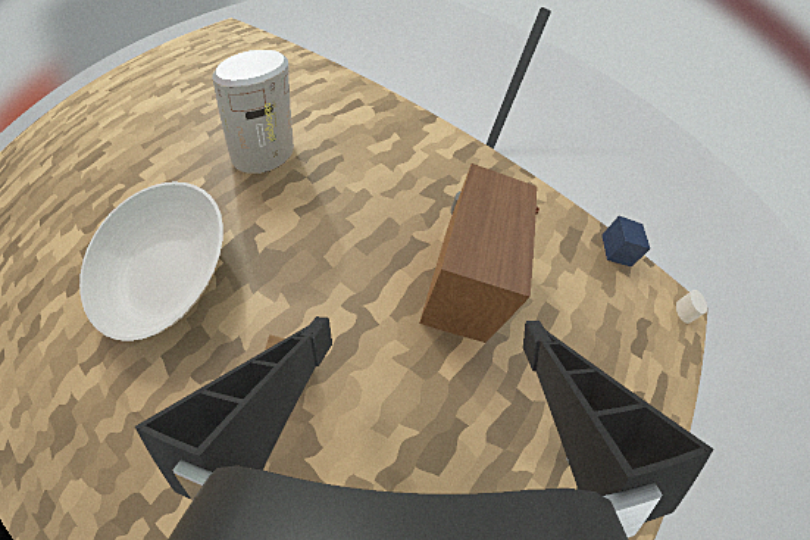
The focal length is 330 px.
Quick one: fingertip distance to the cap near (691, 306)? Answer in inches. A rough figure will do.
roughly 13 inches
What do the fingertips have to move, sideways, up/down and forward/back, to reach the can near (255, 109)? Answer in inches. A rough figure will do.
left: 6 inches, then up: 6 inches, then forward: 4 inches
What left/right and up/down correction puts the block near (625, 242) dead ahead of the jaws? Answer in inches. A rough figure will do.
right: 8 inches, then up: 1 inch
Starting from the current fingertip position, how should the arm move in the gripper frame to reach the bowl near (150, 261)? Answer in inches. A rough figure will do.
left: 10 inches, then up: 1 inch, then forward: 2 inches
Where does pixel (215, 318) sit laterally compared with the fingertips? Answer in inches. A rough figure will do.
left: 7 inches
